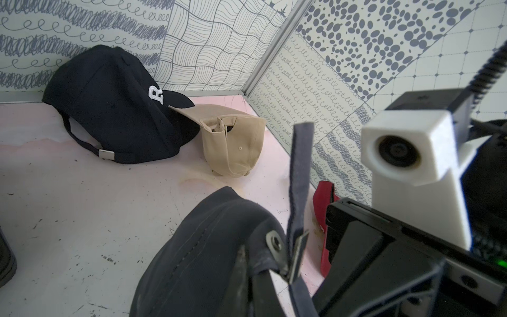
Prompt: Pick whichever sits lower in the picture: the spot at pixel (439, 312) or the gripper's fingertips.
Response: the spot at pixel (439, 312)

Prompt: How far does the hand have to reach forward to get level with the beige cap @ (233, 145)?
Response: approximately 33.9 cm

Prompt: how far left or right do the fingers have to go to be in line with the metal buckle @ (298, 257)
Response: 2.1 cm right

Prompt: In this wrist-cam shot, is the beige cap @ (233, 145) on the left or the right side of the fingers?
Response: left

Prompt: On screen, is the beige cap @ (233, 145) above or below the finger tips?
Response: above

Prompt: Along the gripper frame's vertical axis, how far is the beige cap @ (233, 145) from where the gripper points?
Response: 9.3 cm down

